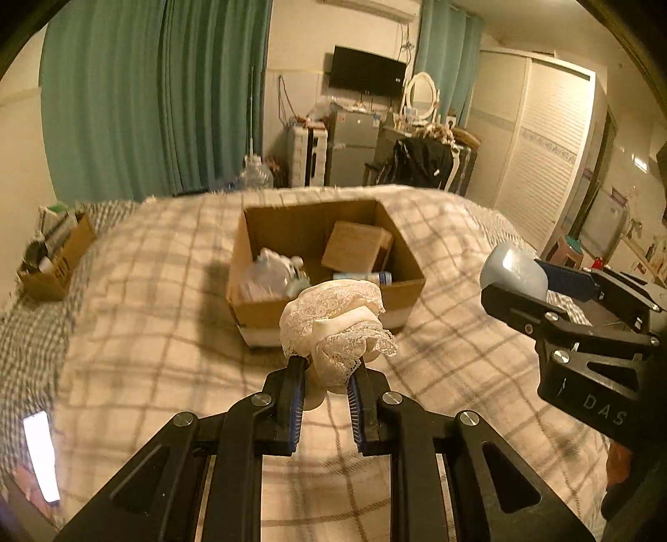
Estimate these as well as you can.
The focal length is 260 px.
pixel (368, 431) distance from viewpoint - 0.07m
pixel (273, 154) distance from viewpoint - 2.10m
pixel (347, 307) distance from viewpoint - 0.11m
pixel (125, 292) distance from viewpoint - 0.28m
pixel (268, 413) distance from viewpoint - 0.07m
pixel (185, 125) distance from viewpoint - 1.68m
